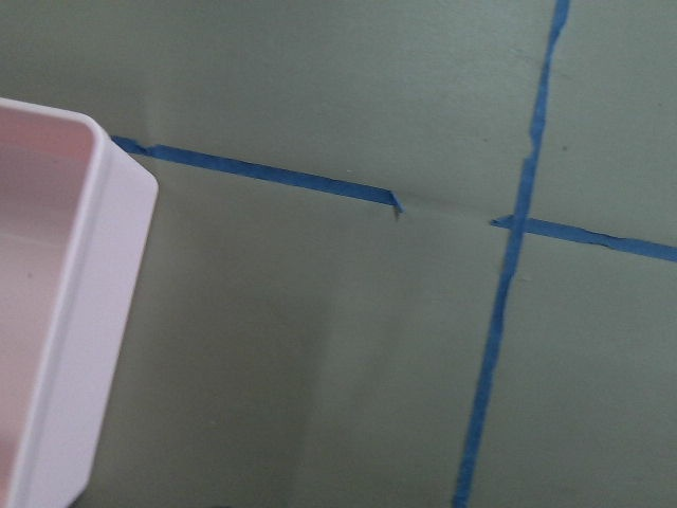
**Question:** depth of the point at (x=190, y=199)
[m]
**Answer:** It's about 0.342 m away.

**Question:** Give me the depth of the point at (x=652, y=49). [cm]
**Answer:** It's about 34.5 cm away.

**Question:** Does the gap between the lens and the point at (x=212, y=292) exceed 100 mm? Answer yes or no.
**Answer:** Yes.

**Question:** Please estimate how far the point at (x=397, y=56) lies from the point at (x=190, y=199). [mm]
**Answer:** About 177 mm apart.

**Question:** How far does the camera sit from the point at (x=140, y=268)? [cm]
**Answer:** The camera is 34.0 cm from the point at (x=140, y=268).

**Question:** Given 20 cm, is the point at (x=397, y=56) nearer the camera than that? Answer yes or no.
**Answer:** No.

